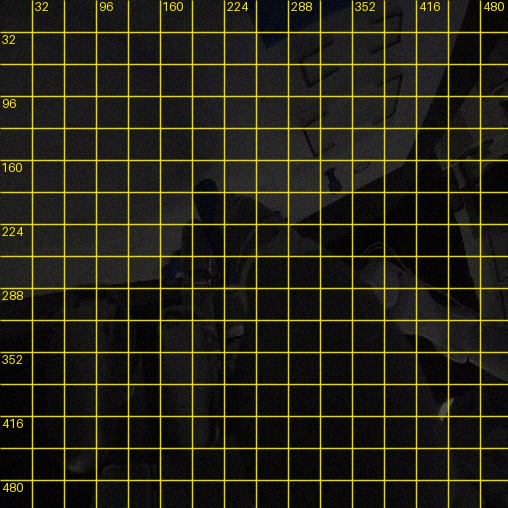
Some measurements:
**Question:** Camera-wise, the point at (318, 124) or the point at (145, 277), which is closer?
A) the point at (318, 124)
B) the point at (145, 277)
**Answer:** A

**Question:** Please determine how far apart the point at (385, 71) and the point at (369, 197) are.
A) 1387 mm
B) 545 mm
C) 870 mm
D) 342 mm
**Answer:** D

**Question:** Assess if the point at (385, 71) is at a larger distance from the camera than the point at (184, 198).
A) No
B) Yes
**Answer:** A

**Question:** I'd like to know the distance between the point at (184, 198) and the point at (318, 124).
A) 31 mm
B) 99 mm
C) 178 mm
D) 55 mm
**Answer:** B

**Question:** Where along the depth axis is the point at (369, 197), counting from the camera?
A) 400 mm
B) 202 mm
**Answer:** A

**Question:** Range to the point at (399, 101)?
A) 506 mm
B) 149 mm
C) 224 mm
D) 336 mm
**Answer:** B

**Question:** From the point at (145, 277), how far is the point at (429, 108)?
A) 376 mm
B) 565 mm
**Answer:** A

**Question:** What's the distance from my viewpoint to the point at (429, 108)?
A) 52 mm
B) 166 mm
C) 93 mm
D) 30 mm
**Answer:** B

